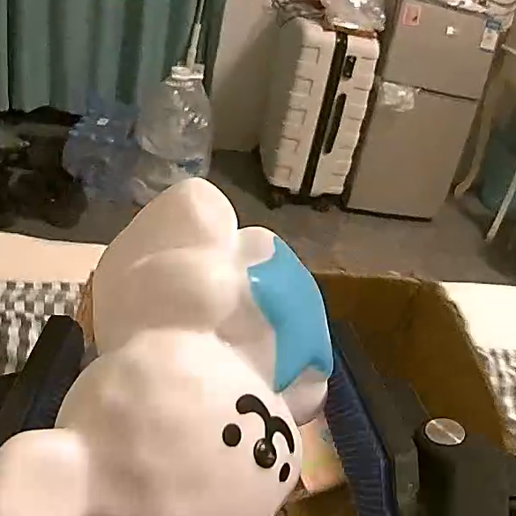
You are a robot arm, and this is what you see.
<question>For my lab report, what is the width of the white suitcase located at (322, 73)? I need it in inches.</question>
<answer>13.2 inches</answer>
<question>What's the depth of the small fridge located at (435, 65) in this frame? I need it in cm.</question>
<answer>163.8 centimetres</answer>
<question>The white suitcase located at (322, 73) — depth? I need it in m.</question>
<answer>1.648 metres</answer>
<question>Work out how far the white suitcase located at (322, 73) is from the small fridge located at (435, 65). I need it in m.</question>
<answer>0.396 metres</answer>
